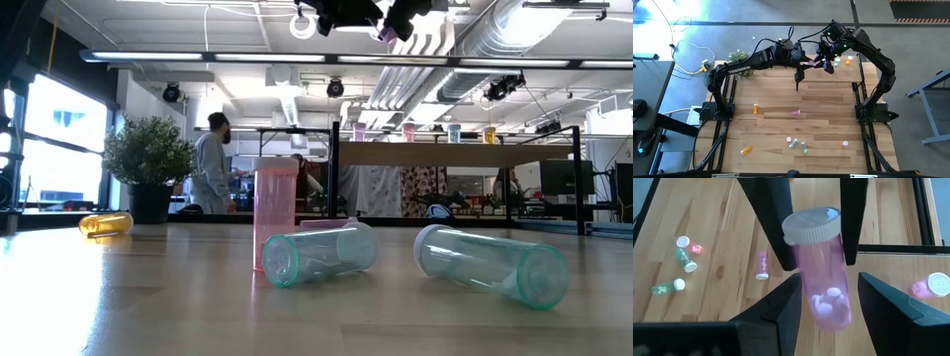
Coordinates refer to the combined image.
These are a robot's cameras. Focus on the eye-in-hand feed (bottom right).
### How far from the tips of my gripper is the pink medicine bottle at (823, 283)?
11mm

